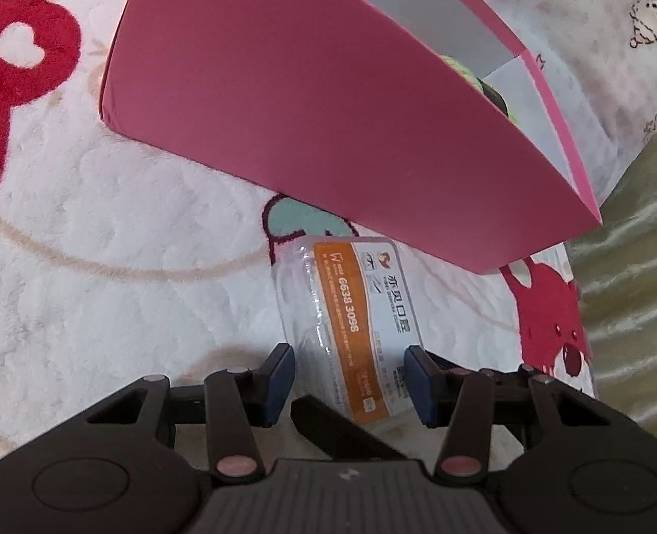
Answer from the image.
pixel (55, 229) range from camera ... 12.2 cm
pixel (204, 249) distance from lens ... 16.1 cm
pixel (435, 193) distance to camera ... 19.2 cm
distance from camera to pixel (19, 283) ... 10.6 cm
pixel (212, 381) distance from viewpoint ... 9.6 cm
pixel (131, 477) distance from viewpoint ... 5.3 cm
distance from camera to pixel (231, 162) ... 17.5 cm
